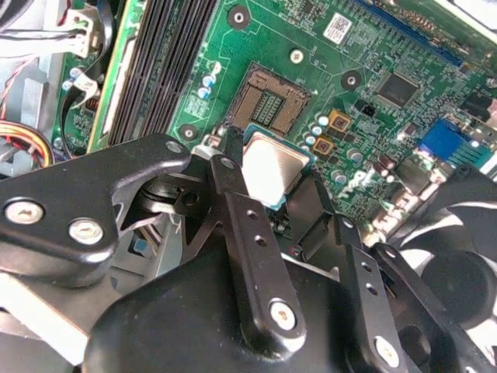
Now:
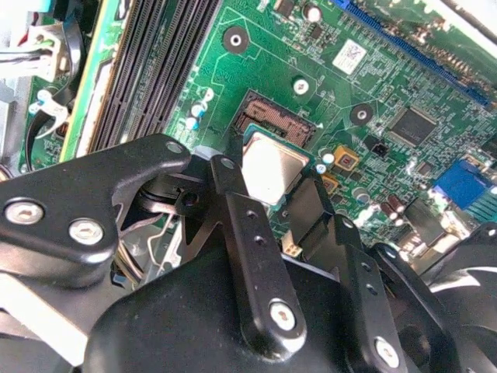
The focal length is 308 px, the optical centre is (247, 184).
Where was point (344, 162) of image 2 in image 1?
[338, 124]
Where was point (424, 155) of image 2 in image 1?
[409, 115]
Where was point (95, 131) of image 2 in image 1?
[119, 104]
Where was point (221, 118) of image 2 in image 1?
[228, 88]
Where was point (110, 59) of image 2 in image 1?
[134, 36]
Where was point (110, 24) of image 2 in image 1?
[135, 4]
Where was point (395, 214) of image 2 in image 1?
[386, 171]
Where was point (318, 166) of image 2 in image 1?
[315, 129]
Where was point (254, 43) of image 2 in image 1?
[255, 19]
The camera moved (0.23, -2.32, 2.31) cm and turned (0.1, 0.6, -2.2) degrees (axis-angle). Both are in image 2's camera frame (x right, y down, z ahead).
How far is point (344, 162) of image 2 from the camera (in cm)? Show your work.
Match in image 1: (338, 124)
Lens distortion: small
With the camera's turn undone = (338, 124) rotated by (-0.1, -0.6, 2.2) degrees = (337, 128)
Shift in y = 128 - 162 = -34 px
Pixels from centre = 128 - 184 = -56 px
Depth = (focal length · move down - pixels from centre · move ahead) / shift = (308 · (-2.32) - (-56) · 2.31) / (-34) = (-714.56 - (-129.36)) / (-34) = -585.2 / (-34) = 17.2 cm
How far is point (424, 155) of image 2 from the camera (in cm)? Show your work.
Match in image 1: (409, 115)
Lens distortion: small
With the camera's turn undone = (409, 115) rotated by (-0.1, -0.6, 2.2) degrees = (407, 122)
Shift in y = 122 - 155 = -33 px
Pixels from centre = 122 - 184 = -62 px
Depth = (focal length · move down - pixels from centre · move ahead) / shift = (308 · (-2.32) - (-62) · 2.31) / (-33) = (-714.56 - (-143.22)) / (-33) = -571.34 / (-33) = 17.3 cm
